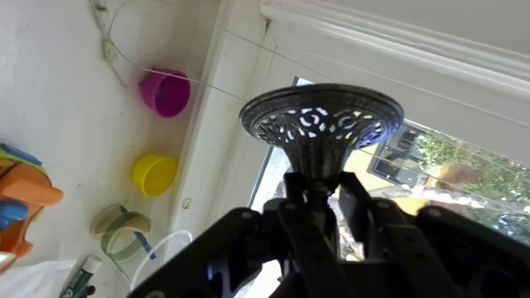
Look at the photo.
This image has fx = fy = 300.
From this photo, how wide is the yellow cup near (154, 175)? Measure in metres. 0.059 m, roughly.
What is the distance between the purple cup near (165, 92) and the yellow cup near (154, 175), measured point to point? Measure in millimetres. The distance is about 118 mm.
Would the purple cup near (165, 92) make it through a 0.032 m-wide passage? No.
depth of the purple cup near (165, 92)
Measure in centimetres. Maybe 39.1 cm.
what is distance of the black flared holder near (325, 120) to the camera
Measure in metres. The black flared holder near (325, 120) sits about 0.149 m away.
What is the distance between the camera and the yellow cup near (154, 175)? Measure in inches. Looks like 16.7 in.
